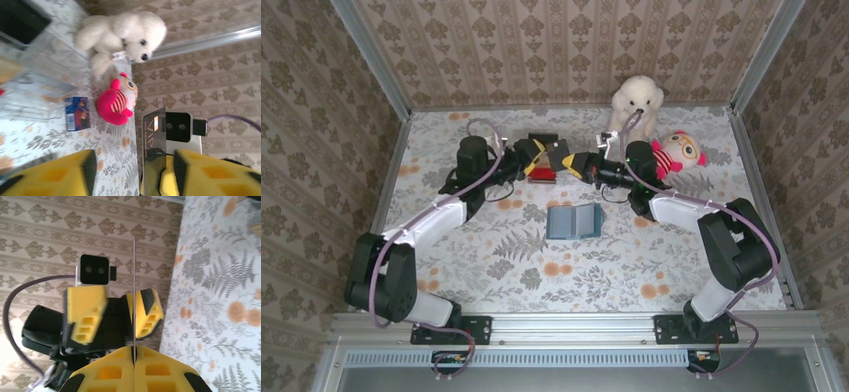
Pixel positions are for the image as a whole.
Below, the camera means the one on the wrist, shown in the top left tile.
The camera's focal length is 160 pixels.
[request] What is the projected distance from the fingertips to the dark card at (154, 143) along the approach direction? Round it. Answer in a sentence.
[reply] The approach depth from the fingertips to the dark card at (154, 143) is about 0.03 m.
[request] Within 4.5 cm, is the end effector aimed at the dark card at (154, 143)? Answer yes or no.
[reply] Yes
